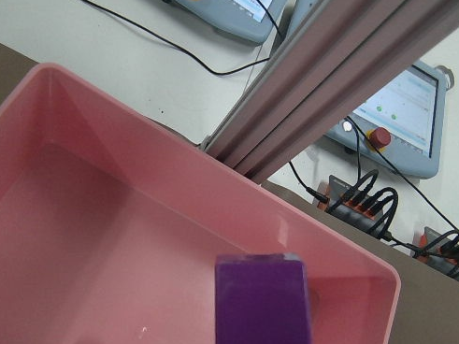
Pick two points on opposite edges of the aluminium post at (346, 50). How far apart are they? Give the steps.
Physical size ≈ 6.4 cm
Edges: (313, 8), (377, 90)
Size in the image = √((377 − 313)² + (90 − 8)²) = 104 px
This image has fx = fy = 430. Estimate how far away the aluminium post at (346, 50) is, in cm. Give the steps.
Depth = focal length × physical size ÷ size in the image = 430 × 6.4 ÷ 104 = 26.5 cm
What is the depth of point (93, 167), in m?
0.389
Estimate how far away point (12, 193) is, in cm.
35.7
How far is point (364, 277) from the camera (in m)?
0.381
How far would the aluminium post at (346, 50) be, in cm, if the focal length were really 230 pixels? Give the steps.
Depth = focal length × physical size ÷ size in the image = 230 × 6.4 ÷ 104 = 14.2 cm
